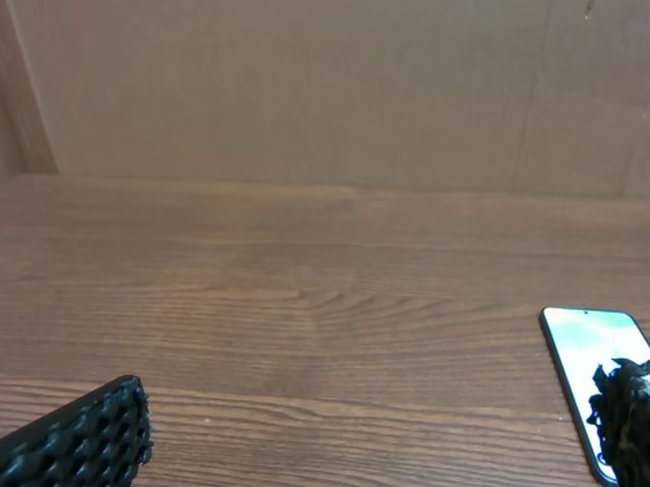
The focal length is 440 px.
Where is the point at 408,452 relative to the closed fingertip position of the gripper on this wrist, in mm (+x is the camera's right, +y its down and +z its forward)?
(44, 94, 170)

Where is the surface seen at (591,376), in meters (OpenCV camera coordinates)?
(0.189, 0.095, 0.296)

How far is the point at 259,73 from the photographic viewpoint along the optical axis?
0.57 meters

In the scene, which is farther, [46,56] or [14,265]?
[46,56]

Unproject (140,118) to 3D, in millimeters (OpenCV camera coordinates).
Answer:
(-251, -171, 623)

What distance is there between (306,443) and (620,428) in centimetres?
22.5

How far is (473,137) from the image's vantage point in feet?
1.86

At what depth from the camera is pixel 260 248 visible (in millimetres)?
483

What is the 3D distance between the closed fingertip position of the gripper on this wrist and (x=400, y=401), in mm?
221

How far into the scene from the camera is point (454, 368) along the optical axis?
321 millimetres

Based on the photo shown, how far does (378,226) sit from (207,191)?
9.97 inches

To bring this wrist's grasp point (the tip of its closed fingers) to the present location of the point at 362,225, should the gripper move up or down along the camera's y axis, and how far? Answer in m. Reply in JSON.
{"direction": "up", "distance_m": 0.056}

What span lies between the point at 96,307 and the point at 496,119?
49.6 centimetres

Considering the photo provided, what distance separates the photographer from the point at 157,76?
592 millimetres

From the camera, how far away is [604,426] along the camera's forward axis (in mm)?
86

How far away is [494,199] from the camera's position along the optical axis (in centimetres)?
57.0

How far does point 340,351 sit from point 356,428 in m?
0.07

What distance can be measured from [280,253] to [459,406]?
9.80 inches

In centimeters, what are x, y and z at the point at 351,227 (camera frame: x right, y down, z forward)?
(3.2, -1.8, 51.6)

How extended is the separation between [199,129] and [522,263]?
1.477 ft

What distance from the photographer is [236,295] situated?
41.2cm

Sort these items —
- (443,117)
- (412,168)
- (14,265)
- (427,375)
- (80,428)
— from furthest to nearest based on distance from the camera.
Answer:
(412,168) → (443,117) → (14,265) → (427,375) → (80,428)

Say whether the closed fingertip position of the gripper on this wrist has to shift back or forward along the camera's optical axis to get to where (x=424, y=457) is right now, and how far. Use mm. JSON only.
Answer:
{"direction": "forward", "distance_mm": 166}

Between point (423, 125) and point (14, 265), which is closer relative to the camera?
point (14, 265)

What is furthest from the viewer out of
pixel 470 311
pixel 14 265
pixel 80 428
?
pixel 14 265

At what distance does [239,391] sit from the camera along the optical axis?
314mm
